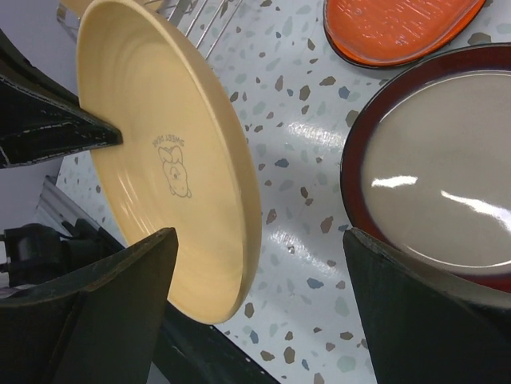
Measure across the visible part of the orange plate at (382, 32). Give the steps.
True size: about 12.5 cm
Opposite edges: (326, 33), (457, 33)
Size in pixels = 457 - 326 = 131 px
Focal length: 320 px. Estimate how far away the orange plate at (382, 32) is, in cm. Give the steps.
Distance from the camera = focal length * true size / size in pixels = 320 * 12.5 / 131 = 30.5 cm
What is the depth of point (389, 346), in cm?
9.9
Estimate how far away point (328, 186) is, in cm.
35.0
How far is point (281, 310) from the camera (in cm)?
36.7
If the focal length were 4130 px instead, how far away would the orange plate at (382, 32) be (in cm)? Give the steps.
Distance from the camera = focal length * true size / size in pixels = 4130 * 12.5 / 131 = 394.1 cm
